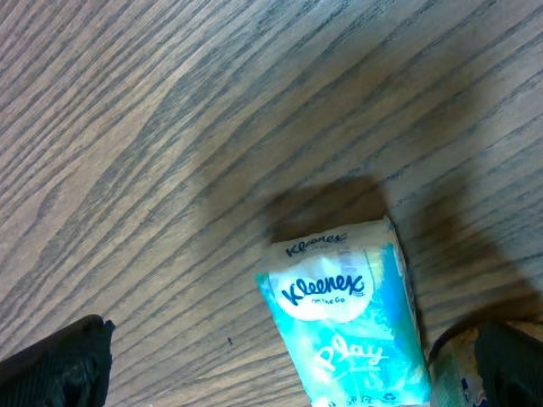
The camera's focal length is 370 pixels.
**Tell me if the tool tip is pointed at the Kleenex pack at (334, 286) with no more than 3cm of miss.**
Yes.

